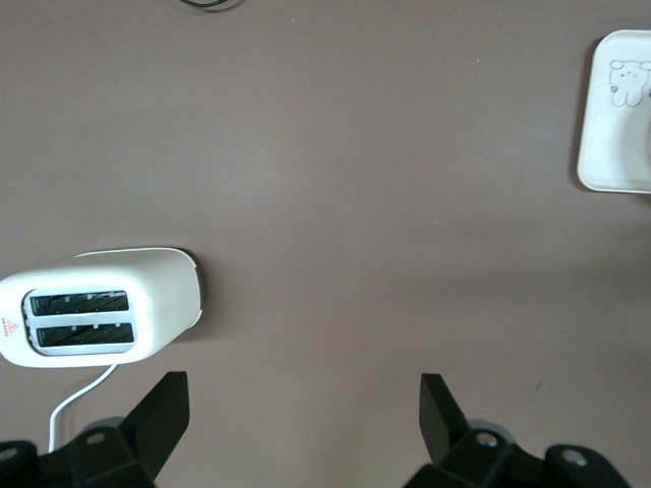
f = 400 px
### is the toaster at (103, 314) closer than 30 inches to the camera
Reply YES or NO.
YES

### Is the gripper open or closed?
The gripper is open.

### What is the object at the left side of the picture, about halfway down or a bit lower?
It is a white two-slot toaster.

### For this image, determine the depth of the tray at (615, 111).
22.4 inches

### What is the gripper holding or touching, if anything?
Nothing

